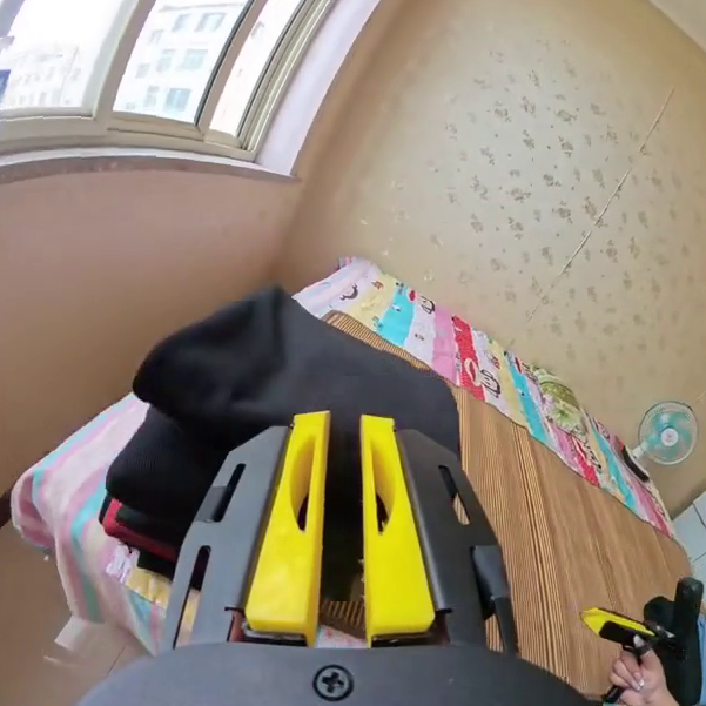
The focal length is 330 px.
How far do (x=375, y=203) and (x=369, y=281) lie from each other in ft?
1.426

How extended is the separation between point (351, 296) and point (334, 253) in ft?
1.892

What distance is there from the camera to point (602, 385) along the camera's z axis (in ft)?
5.471

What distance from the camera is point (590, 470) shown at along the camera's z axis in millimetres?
1142

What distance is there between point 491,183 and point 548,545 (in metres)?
1.521

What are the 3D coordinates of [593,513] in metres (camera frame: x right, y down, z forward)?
(0.845, 0.506, 0.877)

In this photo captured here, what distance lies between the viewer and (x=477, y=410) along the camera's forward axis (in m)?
1.014

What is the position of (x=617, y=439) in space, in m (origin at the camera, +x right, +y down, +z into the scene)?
(1.724, 0.465, 1.710)

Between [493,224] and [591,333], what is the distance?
2.625 feet

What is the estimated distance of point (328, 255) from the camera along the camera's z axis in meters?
1.735

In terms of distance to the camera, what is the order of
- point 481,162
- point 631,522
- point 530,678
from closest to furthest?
point 530,678
point 631,522
point 481,162

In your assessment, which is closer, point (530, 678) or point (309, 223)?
point (530, 678)

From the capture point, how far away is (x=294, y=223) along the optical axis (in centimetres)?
170.1

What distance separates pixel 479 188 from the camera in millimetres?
1467

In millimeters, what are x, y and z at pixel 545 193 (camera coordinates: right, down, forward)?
(910, -816, 1395)

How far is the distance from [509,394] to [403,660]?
1.394 meters

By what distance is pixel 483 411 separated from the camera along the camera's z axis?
1.036 metres

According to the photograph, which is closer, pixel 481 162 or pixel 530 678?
pixel 530 678

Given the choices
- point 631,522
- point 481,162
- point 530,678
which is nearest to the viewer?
point 530,678

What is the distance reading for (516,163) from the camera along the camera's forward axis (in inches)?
54.43

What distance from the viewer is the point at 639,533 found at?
37.34 inches

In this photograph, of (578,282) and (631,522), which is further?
(578,282)

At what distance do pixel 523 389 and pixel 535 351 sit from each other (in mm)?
397
